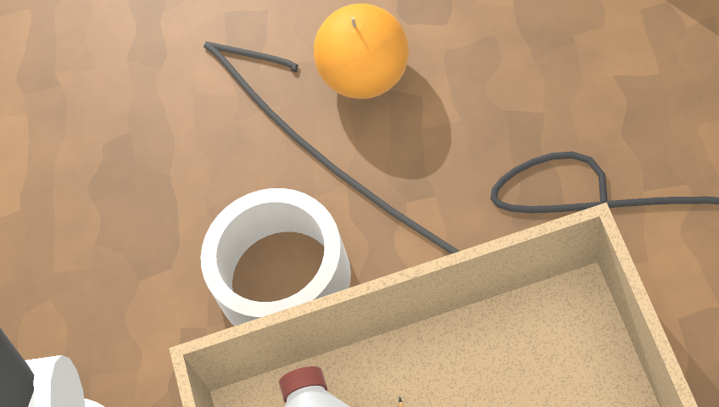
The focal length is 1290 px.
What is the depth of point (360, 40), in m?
0.941
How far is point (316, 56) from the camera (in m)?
0.962
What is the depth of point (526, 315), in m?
0.892
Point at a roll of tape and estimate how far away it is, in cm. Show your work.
Pixel: (258, 225)
Endpoints: (203, 272), (336, 228)
Size in the image = sqrt((336 - 203)^2 + (272 - 228)^2) = 140 px
Real size: about 9.7 cm
Distance = focal length * real size / size in the image = 1290 * 9.7 / 140 = 89.4 cm
